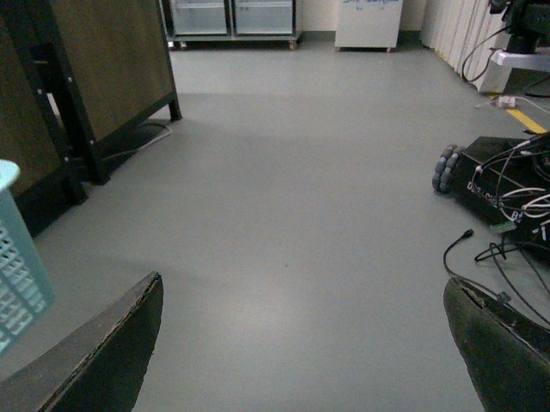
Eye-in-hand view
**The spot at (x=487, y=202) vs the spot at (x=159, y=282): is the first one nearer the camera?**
no

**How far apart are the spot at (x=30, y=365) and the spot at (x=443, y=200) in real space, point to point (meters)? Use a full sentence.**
The segment joining the spot at (x=30, y=365) and the spot at (x=443, y=200) has a length of 1.183 m.

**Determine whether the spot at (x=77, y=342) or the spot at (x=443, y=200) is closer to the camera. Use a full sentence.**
Depth-wise, of the spot at (x=77, y=342) and the spot at (x=443, y=200), the nearer is the spot at (x=77, y=342).

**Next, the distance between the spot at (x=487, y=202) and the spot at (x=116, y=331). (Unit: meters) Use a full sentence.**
The actual distance between the spot at (x=487, y=202) and the spot at (x=116, y=331) is close to 1.049 m.

